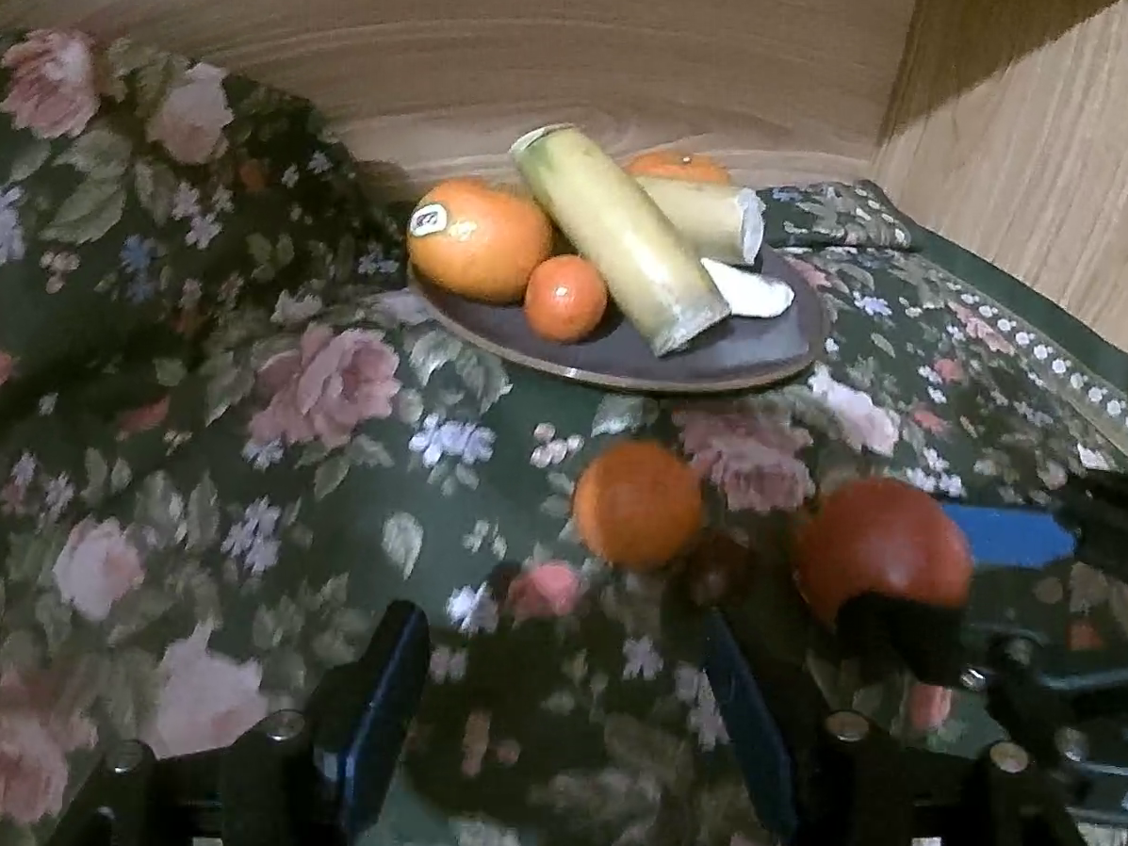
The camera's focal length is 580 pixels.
[request] Check which of the big dark-red round fruit at pixel 879,550 and the small loose orange mandarin at pixel 636,503 is farther from the camera.
1. the big dark-red round fruit
2. the small loose orange mandarin
[reply] 2
[request] To grasp the small loose orange mandarin at pixel 636,503, what opening width is needed?
1. 7.3 centimeters
2. 0.9 centimeters
3. 3.7 centimeters
4. 1.8 centimeters
[reply] 3
